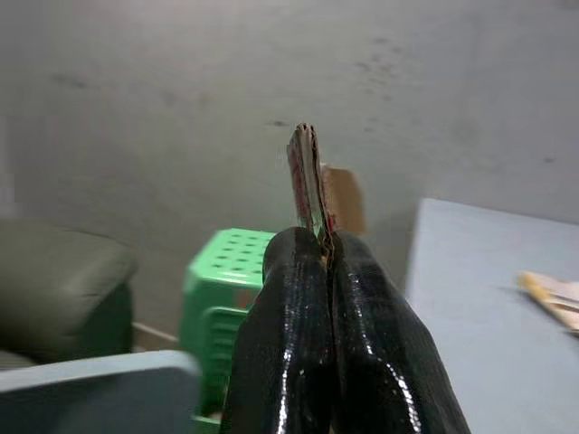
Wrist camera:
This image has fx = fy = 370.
distance from camera to the spot at pixel (493, 353) (cm)	27.0
the spot at pixel (106, 241) z distance from camera (cm)	78.4
nearer the camera, the spot at pixel (356, 134) or the spot at pixel (517, 362)	spot at pixel (517, 362)
front-most of the spot at pixel (137, 372), the spot at pixel (19, 268)	spot at pixel (137, 372)
the spot at pixel (565, 207) camera depth (cm)	80.7
the spot at pixel (493, 353)–the spot at pixel (565, 207) distance (cm)	71.2
